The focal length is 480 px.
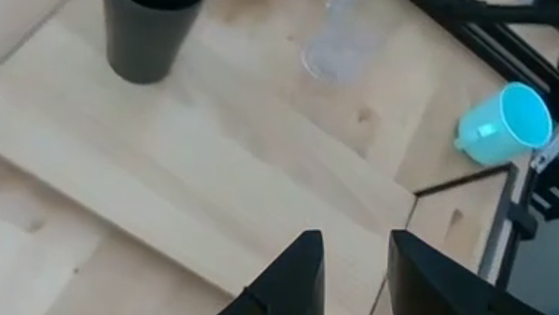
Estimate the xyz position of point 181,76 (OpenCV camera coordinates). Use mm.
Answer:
(-94, -78, 473)

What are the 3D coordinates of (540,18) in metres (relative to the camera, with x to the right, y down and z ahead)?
(0.355, -0.189, 0.629)

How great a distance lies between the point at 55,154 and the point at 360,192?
0.949ft

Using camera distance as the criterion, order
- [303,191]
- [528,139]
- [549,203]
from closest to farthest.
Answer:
[303,191] → [528,139] → [549,203]

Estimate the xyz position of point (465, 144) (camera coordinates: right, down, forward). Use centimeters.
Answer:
(24.2, -1.7, 60.7)

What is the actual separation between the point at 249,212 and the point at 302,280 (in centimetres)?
37.8

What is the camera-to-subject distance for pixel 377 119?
59.9cm

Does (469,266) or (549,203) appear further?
(549,203)

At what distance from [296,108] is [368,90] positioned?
110 mm

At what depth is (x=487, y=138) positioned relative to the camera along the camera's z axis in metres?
0.572

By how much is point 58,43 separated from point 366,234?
1.118ft

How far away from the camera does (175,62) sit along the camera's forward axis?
1.556ft

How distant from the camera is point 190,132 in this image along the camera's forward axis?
45.8 centimetres

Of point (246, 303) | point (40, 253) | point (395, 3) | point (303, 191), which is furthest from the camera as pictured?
point (395, 3)

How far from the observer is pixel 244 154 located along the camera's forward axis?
1.544 feet

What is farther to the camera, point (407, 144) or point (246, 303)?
point (407, 144)

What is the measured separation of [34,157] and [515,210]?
1.880ft

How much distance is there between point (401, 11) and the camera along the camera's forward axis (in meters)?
0.678

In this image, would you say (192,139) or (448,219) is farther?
(448,219)

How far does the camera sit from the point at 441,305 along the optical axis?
2.76 inches

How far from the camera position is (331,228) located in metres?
0.479

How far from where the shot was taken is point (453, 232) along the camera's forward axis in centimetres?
58.5

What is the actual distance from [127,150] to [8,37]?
0.547 feet
